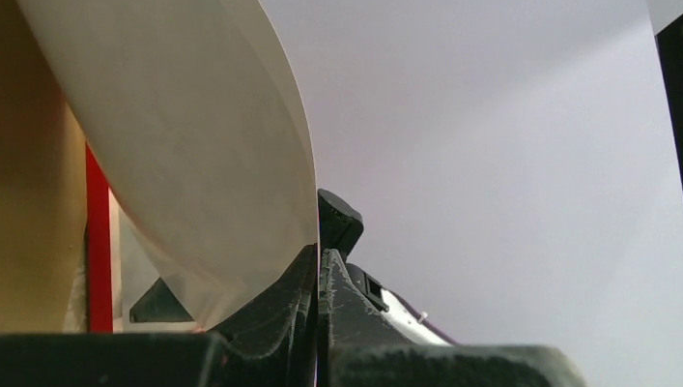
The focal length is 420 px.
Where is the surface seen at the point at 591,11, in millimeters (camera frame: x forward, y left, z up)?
(909, -560, 407)

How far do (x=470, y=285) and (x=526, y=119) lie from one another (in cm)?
37.4

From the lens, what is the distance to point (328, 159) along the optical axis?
88.4 cm

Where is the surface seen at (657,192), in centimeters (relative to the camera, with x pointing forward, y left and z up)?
(87.0, -67.3, 0.3)

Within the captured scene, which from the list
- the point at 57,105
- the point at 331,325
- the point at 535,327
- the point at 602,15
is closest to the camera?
the point at 331,325

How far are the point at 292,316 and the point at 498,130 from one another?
0.885 meters

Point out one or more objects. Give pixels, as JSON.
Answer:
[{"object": "white reverse", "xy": [198, 125]}]

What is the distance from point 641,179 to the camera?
87.3cm

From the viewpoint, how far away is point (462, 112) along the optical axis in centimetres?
88.8

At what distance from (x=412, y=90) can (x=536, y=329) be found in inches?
21.95

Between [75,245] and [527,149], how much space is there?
0.827 meters

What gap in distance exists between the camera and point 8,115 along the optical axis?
0.291 m

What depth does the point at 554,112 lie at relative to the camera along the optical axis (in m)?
0.886

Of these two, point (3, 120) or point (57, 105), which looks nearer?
point (3, 120)

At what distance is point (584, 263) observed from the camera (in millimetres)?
855

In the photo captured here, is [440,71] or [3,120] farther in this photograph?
[440,71]

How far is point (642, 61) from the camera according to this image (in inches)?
35.48

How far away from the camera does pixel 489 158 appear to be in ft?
2.877
